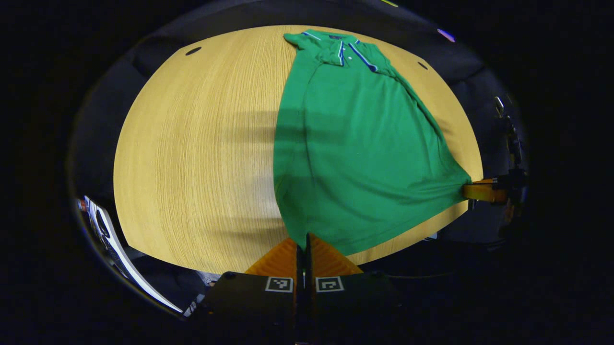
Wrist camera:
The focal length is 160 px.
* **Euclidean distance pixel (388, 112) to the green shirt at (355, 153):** 0.13 meters
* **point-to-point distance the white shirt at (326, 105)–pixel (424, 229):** Not in frame
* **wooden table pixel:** (192, 158)
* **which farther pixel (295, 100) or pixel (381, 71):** Pixel (381, 71)
